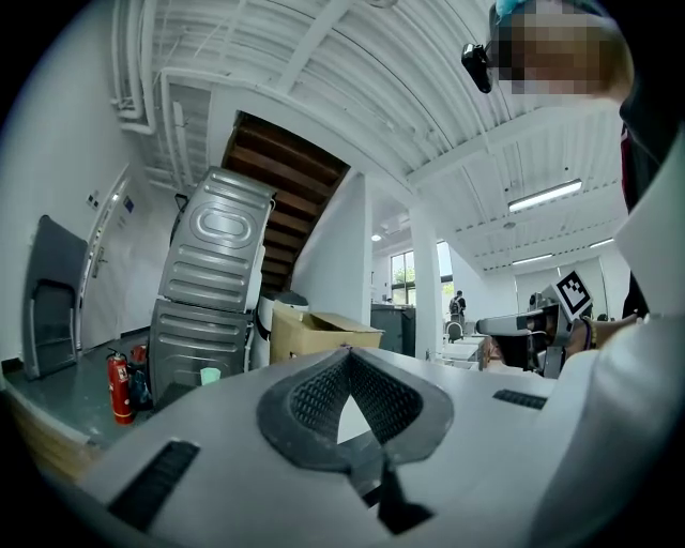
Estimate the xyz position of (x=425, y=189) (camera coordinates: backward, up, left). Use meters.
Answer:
(-2.066, 1.191, -1.183)

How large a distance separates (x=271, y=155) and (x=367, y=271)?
5.043 feet

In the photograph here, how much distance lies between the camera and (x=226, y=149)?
1090mm

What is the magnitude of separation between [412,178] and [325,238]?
135.5 cm

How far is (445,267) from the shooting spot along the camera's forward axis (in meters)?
5.762

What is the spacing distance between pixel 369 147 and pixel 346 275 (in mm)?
1312

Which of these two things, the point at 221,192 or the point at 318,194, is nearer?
the point at 221,192

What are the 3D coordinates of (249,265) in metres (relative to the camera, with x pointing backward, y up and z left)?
(-0.854, 0.032, 0.544)

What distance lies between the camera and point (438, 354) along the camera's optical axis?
1262mm

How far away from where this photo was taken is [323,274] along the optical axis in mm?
1860

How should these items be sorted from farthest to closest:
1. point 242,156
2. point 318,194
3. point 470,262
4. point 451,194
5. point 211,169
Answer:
point 470,262 → point 451,194 → point 318,194 → point 242,156 → point 211,169

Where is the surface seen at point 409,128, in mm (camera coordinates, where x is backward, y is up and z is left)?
(-1242, 1434, -653)

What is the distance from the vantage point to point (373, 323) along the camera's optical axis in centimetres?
142.6

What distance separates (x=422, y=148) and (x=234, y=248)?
80.04 inches

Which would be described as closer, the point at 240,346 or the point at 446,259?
the point at 240,346

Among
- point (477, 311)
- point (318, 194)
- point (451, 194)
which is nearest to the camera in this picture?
point (318, 194)

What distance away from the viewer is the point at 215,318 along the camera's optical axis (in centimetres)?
69.1

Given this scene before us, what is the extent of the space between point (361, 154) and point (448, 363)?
2146 mm

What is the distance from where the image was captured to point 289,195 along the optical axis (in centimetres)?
175.6

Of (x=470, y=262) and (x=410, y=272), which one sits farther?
(x=410, y=272)

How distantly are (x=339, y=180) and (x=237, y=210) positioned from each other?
1.280 meters

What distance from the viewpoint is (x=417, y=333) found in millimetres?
1676

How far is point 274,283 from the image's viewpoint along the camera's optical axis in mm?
2563
